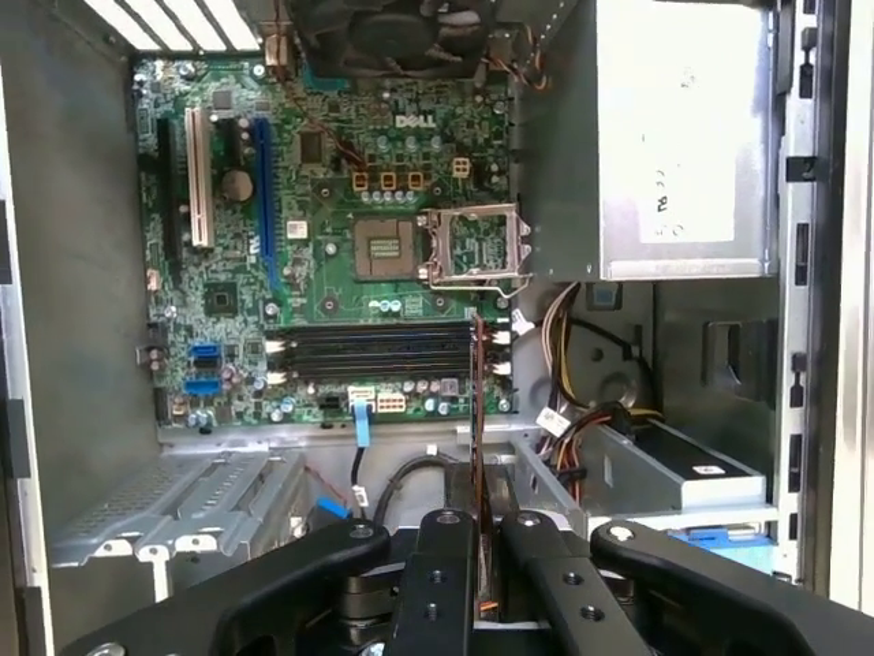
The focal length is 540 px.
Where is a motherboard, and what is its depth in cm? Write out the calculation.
Location: (332, 226)
Endpoints: (145, 245), (519, 237)
Apparent size = √((519 - 145)² + (245 - 237)²) = 374 px
Actual size ≈ 24.7 cm
Distance = focal length · actual size / apparent size = 540 · 24.7 / 374 = 35.7 cm
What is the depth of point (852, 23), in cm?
21.9
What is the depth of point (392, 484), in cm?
38.6
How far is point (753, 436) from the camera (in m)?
0.260
